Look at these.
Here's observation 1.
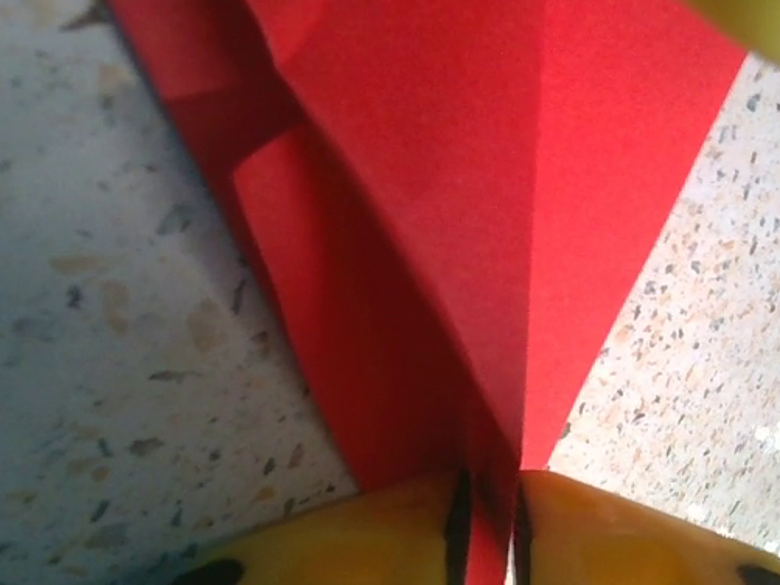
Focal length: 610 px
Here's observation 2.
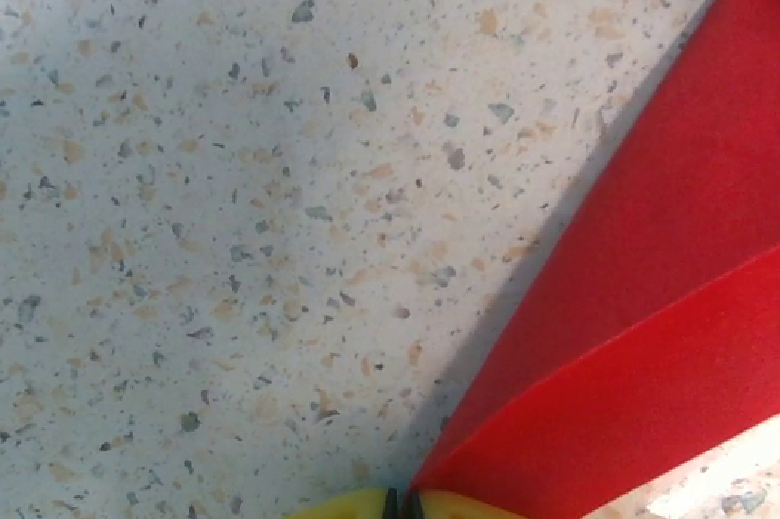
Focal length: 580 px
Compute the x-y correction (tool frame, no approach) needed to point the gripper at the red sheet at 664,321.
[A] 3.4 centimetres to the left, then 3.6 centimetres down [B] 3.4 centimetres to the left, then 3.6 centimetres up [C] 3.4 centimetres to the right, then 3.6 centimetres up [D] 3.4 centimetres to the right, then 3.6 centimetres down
C
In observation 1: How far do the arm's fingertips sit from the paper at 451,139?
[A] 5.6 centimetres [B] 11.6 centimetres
A
